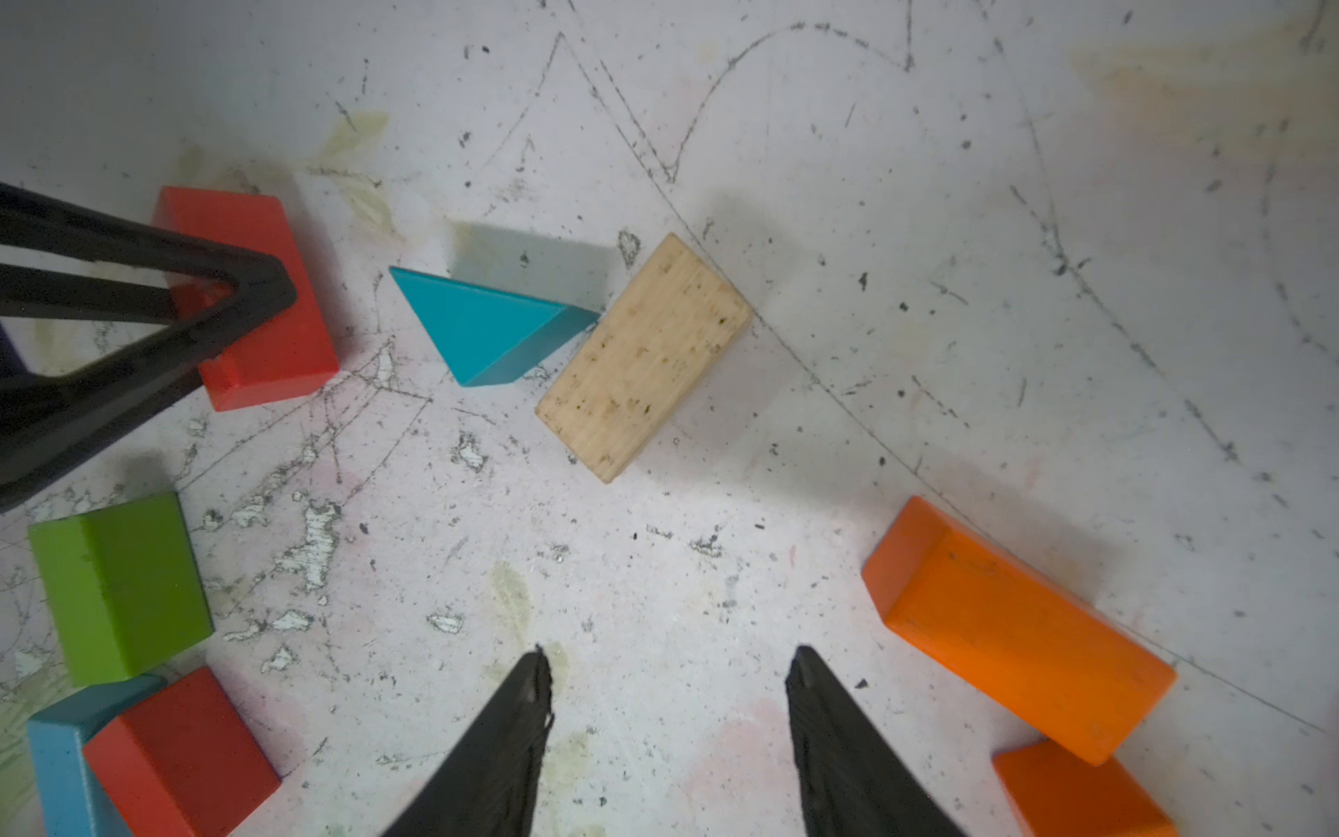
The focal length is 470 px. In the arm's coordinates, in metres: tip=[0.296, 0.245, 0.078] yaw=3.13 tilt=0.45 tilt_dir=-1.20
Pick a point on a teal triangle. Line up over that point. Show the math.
Teal triangle: at (485, 325)
Spot straight below the gripper: (699, 562)
Gap right in the picture ≈ -0.057 m
Gap up in the picture ≈ 0.071 m
Picture right, in the arm's axes = (cos(yaw), sin(yaw)) = (cos(3.13), sin(3.13)) = (-1.000, 0.012)
Picture up, in the arm's axes = (-sin(yaw), cos(yaw)) = (-0.012, -1.000)
Move = gap right * picture right + gap up * picture up = -0.057 * (-1.000, 0.012) + 0.071 * (-0.012, -1.000) = (0.056, -0.072) m
New position = tip + move = (0.296, 0.245) + (0.056, -0.072) = (0.352, 0.173) m
Length of the move = sqrt(0.056^2 + (-0.072)^2) = 0.091 m
Lined up before moving (within 0.02 m)? 0.091 >= 0.02, so no
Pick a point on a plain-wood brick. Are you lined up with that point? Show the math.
Plain-wood brick: at (646, 353)
Spot straight below the gripper: (699, 562)
Gap right in the picture ≈ -0.011 m
Gap up in the picture ≈ 0.063 m
Picture right, in the arm's axes = (cos(yaw), sin(yaw)) = (cos(3.13), sin(3.13)) = (-1.000, 0.012)
Picture up, in the arm's axes = (-sin(yaw), cos(yaw)) = (-0.012, -1.000)
Move = gap right * picture right + gap up * picture up = -0.011 * (-1.000, 0.012) + 0.063 * (-0.012, -1.000) = (0.010, -0.063) m
New position = tip + move = (0.296, 0.245) + (0.010, -0.063) = (0.306, 0.182) m
Length of the move = sqrt(0.010^2 + (-0.063)^2) = 0.064 m
Lined up (within 0.02 m)? 0.064 >= 0.02, so no
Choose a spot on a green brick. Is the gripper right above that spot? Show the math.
Green brick: at (120, 586)
Spot straight below the gripper: (699, 562)
Gap right in the picture ≈ -0.217 m
Gap up in the picture ≈ -0.017 m
Picture right, in the arm's axes = (cos(yaw), sin(yaw)) = (cos(3.13), sin(3.13)) = (-1.000, 0.012)
Picture up, in the arm's axes = (-sin(yaw), cos(yaw)) = (-0.012, -1.000)
Move = gap right * picture right + gap up * picture up = -0.217 * (-1.000, 0.012) + (-0.017) * (-0.012, -1.000) = (0.217, 0.014) m
New position = tip + move = (0.296, 0.245) + (0.217, 0.014) = (0.513, 0.259) m
Length of the move = sqrt(0.217^2 + 0.014^2) = 0.217 m
Lined up (within 0.02 m)? 0.217 >= 0.02, so no
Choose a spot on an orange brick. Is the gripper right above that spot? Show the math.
Orange brick: at (1013, 624)
Spot straight below the gripper: (699, 562)
Gap right in the picture ≈ 0.081 m
Gap up in the picture ≈ 0.001 m
Picture right, in the arm's axes = (cos(yaw), sin(yaw)) = (cos(3.13), sin(3.13)) = (-1.000, 0.012)
Picture up, in the arm's axes = (-sin(yaw), cos(yaw)) = (-0.012, -1.000)
Move = gap right * picture right + gap up * picture up = 0.081 * (-1.000, 0.012) + 0.001 * (-0.012, -1.000) = (-0.081, 0.000) m
New position = tip + move = (0.296, 0.245) + (-0.081, 0.000) = (0.215, 0.245) m
Length of the move = sqrt((-0.081)^2 + 0.000^2) = 0.081 m
Lined up (within 0.02 m)? 0.081 >= 0.02, so no
